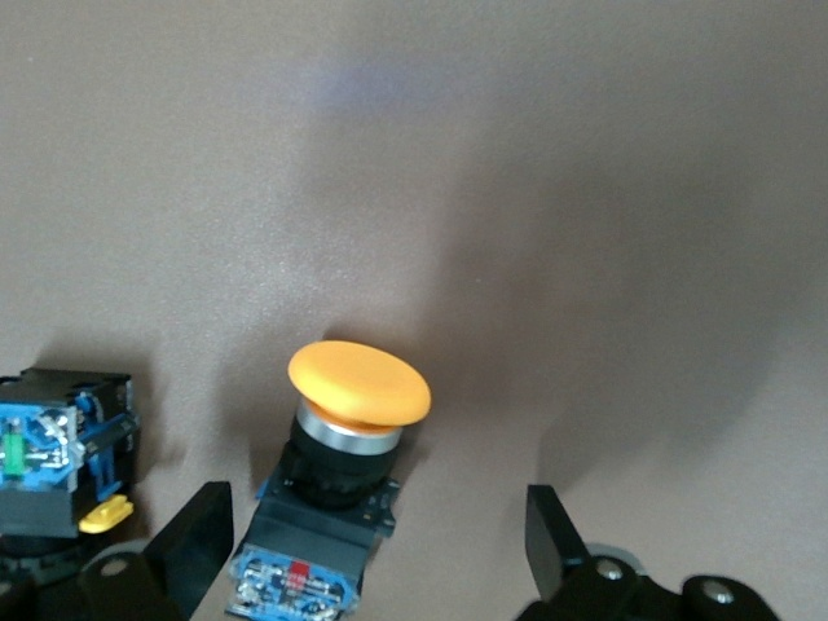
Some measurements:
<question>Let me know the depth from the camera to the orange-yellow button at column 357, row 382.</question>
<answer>12.5 cm</answer>
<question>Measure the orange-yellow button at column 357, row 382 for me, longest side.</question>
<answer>3.7 cm</answer>
